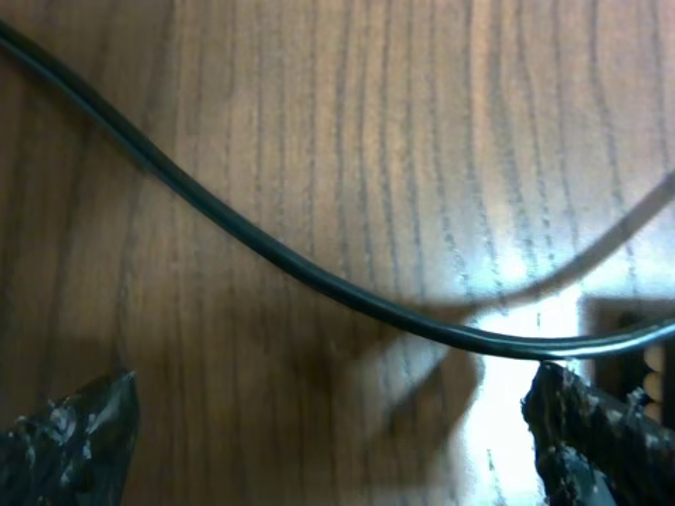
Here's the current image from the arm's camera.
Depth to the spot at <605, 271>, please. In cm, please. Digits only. 11.3
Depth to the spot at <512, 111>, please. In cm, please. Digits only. 11.2
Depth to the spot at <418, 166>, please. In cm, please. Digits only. 11.1
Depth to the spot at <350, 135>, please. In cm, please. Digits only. 10.9
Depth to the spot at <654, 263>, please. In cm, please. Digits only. 11.4
